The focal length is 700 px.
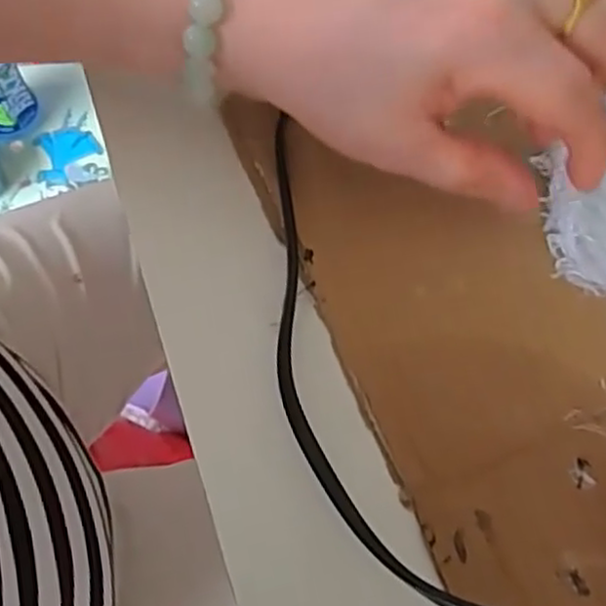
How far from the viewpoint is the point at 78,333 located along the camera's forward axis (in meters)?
0.51

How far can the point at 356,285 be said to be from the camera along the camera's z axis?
24.7cm

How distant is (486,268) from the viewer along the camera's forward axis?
0.24m

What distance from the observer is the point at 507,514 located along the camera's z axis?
0.22 m

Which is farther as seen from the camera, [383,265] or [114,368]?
[114,368]

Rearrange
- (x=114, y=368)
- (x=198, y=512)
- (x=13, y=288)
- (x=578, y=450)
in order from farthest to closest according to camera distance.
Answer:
(x=114, y=368), (x=13, y=288), (x=198, y=512), (x=578, y=450)

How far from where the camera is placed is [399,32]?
0.19m

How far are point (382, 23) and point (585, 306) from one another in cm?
12.2

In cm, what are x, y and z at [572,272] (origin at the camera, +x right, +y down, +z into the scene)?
(9.5, -1.1, 24.2)

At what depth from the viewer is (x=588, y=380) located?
234 millimetres

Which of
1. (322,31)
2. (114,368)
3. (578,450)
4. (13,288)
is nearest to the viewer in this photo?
(322,31)

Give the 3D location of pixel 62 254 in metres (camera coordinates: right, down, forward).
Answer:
(-0.163, -0.034, 0.494)

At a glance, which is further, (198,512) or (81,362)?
(81,362)

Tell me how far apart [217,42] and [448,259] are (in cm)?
10.6

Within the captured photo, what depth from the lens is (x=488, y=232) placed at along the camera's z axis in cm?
24.3

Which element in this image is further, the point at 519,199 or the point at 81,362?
the point at 81,362

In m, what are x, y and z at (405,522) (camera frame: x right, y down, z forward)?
(0.032, 0.068, 0.221)

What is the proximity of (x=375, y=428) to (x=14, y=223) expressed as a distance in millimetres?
369

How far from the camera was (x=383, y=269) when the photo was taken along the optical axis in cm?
24.6

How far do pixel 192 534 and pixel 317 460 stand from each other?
0.22 meters

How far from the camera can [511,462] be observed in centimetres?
22.6

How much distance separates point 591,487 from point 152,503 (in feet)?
0.91

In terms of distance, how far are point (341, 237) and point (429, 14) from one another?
88 millimetres
